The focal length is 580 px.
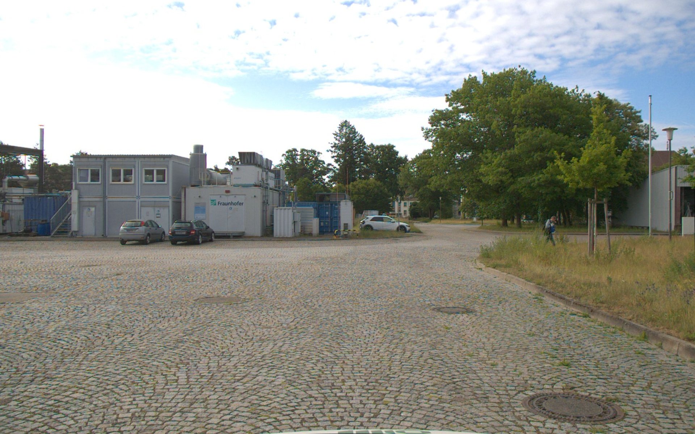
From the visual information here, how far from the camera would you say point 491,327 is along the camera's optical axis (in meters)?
8.37

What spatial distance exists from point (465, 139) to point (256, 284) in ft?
178

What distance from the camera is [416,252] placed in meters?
27.4

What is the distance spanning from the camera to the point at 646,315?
28.3 feet

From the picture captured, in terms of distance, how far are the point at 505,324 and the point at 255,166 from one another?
35.7m

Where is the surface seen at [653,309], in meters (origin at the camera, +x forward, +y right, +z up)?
(8.95, 4.60, -1.40)

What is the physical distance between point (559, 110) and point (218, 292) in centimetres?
4903

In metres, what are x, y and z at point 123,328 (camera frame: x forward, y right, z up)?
(8.00, -3.15, -1.51)

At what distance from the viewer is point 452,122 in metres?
70.3

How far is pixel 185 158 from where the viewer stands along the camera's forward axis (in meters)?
45.5

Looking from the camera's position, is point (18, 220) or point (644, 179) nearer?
point (18, 220)

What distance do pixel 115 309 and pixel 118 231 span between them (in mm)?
36175

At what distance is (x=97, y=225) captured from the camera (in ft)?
141

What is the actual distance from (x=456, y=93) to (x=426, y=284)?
2252 inches

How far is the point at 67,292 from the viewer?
37.9ft

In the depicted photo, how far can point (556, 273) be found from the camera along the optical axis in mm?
14664

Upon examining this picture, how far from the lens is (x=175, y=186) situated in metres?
43.6

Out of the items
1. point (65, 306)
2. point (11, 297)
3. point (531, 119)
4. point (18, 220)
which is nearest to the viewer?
point (65, 306)

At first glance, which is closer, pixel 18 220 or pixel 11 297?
pixel 11 297

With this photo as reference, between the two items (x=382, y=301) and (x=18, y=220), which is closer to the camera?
(x=382, y=301)

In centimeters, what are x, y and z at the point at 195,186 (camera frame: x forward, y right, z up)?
(4374, -1181, 191)

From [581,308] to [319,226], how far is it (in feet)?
116

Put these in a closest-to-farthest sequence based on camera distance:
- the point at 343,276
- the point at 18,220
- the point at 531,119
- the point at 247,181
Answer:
the point at 343,276
the point at 247,181
the point at 18,220
the point at 531,119
